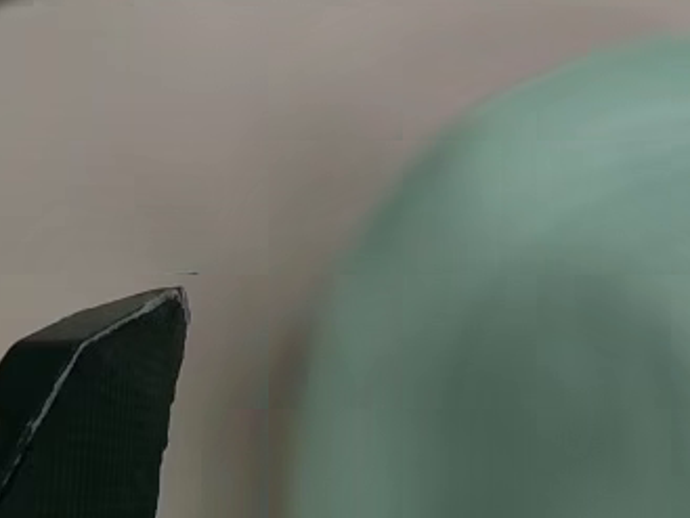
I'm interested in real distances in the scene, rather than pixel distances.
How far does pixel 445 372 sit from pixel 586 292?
0.126 ft

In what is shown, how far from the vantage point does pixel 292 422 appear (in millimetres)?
147

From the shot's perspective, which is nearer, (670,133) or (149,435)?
(149,435)

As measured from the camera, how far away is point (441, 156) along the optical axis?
6.87 inches

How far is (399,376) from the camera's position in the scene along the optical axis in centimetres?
15.0

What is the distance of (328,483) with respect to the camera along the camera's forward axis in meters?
0.13

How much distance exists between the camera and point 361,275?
155 millimetres

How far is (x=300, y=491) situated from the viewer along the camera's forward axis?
13.0 cm

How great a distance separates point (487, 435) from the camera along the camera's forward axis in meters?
0.15

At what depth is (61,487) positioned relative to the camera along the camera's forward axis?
0.234 feet

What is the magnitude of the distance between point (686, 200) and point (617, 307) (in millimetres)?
32

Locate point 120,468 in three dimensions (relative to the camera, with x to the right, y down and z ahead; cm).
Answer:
(-2.2, 2.1, 8.3)

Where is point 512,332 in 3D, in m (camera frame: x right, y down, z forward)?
(0.033, 0.015, 0.163)

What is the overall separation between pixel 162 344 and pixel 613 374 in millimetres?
96

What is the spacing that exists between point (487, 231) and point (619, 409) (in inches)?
1.81

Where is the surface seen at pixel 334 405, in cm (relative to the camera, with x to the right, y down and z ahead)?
(-0.2, 2.5, 14.0)

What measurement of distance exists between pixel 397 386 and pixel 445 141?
0.186ft

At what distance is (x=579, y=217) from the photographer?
7.12 inches
